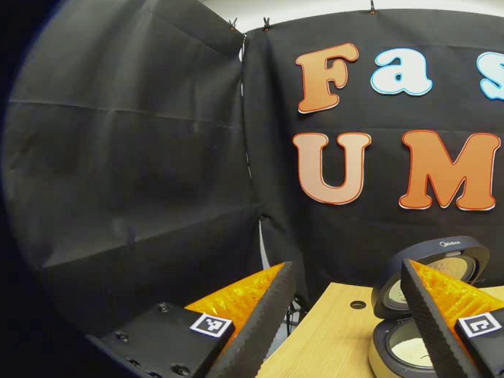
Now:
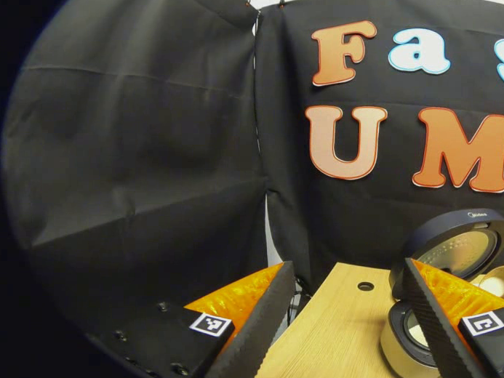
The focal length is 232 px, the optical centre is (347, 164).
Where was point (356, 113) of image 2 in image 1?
[341, 139]
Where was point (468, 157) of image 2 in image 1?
[454, 177]
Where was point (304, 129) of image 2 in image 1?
[292, 156]
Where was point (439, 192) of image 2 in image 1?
[427, 213]
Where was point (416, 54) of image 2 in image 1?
[398, 76]
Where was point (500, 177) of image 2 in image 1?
[487, 195]
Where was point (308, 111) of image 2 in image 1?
[296, 139]
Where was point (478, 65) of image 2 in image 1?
[460, 83]
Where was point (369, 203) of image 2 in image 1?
[358, 225]
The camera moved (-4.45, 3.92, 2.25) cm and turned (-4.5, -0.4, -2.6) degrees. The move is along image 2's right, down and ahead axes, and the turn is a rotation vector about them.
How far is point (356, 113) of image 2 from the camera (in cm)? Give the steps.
Match in image 1: (341, 139)
Lens distortion: too large to triangulate
Depth by eye ≈ 88.4 cm
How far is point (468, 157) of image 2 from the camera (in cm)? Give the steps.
Match in image 1: (454, 177)
Lens distortion: too large to triangulate
Depth by eye ≈ 76.2 cm
